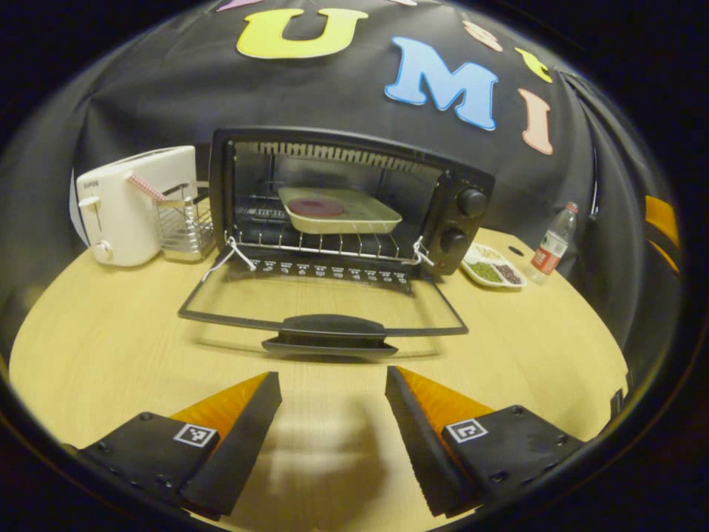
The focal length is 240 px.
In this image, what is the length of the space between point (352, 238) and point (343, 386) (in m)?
0.22

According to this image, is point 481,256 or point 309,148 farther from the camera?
point 481,256

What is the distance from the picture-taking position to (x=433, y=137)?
528 mm

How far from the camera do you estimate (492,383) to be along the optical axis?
0.20 meters

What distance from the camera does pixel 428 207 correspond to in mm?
297

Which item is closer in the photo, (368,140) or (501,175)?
(368,140)

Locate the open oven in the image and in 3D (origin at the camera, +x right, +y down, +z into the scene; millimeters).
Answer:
(459, 177), at (137, -127, 263)

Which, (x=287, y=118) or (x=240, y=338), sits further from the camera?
(x=287, y=118)

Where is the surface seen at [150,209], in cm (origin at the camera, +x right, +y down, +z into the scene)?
(-29.4, -9.8, 24.0)

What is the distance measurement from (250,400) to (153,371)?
0.15m

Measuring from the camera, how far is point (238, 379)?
0.17 meters

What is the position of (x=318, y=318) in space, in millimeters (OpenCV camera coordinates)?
(-32, 56, 212)

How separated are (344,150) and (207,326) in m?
0.27

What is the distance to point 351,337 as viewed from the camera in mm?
198

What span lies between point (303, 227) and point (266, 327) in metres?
0.15

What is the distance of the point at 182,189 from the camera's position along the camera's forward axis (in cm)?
30.6

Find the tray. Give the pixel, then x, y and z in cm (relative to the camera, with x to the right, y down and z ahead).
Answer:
[340, 219], at (-1.6, -6.7, 29.0)

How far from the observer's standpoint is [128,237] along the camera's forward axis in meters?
0.22

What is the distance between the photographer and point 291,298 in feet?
0.90
